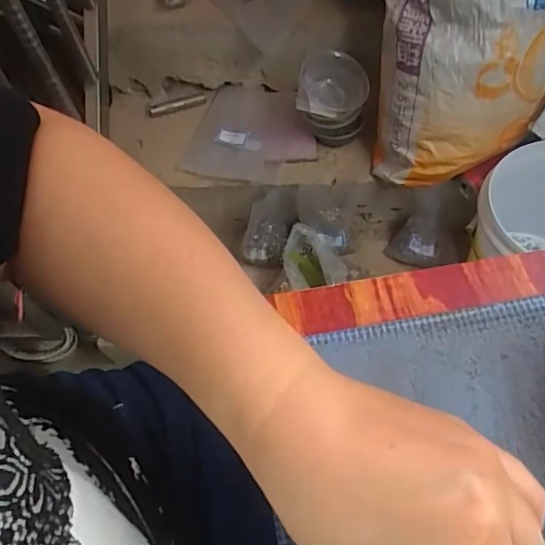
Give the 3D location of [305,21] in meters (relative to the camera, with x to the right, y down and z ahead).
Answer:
(0.065, -0.493, 0.984)

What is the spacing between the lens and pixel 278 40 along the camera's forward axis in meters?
1.01

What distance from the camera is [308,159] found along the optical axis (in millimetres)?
1027

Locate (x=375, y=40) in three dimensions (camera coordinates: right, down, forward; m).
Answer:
(0.201, -0.451, 0.966)

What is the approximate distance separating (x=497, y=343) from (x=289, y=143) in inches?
32.48

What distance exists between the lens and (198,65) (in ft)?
3.60

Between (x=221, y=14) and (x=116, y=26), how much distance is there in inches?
8.95

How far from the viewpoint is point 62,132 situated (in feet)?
0.91

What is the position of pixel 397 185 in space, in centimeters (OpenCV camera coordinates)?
(23.3, -16.1, 93.9)

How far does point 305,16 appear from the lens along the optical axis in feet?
3.23

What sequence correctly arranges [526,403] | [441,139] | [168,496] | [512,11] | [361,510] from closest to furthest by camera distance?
[361,510], [526,403], [168,496], [512,11], [441,139]

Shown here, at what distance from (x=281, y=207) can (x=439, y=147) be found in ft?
1.13

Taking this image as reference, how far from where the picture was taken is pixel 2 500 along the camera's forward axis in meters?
0.17

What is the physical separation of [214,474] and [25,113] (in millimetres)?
289

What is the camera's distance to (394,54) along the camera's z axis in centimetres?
86.1

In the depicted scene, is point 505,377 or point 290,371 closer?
point 290,371

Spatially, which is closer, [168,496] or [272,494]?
[272,494]

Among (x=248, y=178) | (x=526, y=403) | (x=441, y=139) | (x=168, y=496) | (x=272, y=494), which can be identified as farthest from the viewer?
(x=248, y=178)

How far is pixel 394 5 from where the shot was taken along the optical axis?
825 millimetres

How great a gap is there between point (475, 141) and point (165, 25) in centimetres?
68.8

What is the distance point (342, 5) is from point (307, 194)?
1.274 ft

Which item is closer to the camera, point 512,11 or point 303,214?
point 512,11

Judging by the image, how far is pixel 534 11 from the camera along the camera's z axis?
707mm
